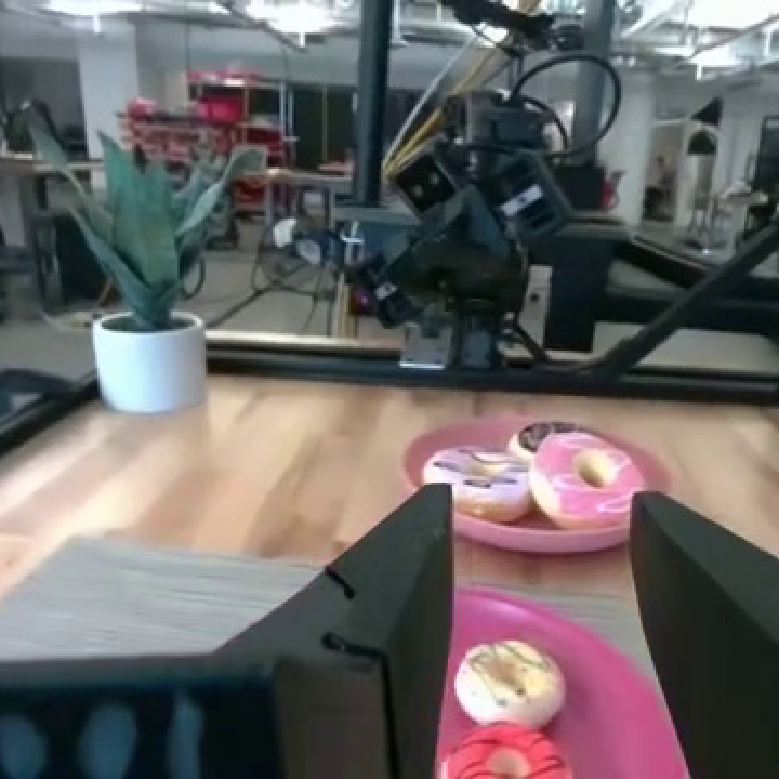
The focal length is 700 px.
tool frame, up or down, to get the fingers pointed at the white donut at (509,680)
down

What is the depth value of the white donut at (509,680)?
11.7 inches

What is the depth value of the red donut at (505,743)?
10.6 inches

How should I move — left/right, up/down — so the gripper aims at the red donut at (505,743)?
left 0.2 inches / down 6.3 inches

